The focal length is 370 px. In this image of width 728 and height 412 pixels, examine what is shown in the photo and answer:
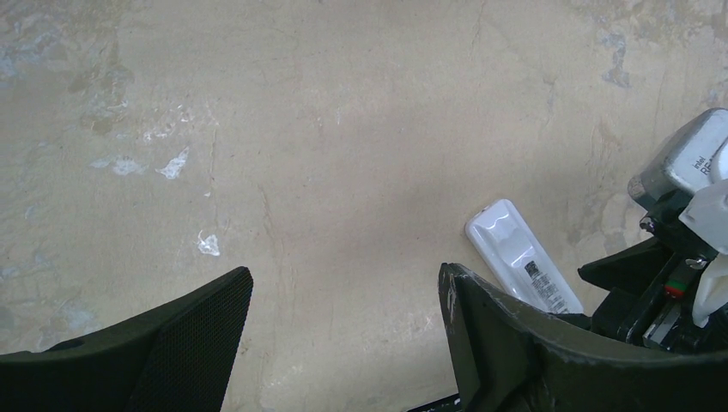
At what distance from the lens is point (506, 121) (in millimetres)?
346

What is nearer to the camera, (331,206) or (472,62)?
(331,206)

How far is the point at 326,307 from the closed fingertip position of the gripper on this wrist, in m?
0.174

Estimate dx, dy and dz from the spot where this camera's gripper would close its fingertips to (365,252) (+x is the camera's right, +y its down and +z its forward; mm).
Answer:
(4, 13, 169)

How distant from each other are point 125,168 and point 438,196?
0.260 m

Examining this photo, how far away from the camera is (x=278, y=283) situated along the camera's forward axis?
0.305 meters

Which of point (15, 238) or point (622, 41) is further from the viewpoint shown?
point (622, 41)

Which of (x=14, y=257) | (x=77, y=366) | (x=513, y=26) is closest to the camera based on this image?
(x=77, y=366)

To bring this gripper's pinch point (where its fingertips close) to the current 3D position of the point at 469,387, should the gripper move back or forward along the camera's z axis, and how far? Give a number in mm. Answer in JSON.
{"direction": "back", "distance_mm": 29}

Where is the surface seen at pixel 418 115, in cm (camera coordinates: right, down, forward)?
(4.4, -8.4, 33.2)

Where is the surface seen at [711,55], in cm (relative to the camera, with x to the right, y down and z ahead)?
(36.2, -16.3, 38.8)

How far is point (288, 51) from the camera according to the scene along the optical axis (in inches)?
12.48

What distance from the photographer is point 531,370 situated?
0.253 feet

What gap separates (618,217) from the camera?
1.177 feet

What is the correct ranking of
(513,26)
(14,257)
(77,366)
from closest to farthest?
(77,366), (14,257), (513,26)

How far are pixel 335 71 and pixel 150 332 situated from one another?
28.3 cm

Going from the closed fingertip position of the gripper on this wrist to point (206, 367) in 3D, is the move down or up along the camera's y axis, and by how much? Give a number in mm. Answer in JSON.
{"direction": "down", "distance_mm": 22}

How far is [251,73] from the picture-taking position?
31.1 cm

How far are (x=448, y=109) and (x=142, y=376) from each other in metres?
0.313

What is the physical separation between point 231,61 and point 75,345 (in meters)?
0.284

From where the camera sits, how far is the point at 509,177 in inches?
13.48

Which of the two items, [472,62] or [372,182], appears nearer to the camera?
[372,182]

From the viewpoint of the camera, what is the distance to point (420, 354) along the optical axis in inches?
12.62

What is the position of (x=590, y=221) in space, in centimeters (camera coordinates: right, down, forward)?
(21.3, 1.1, 35.4)

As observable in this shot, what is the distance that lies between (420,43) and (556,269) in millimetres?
239

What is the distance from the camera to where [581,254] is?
35.0cm

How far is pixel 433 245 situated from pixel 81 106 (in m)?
0.309
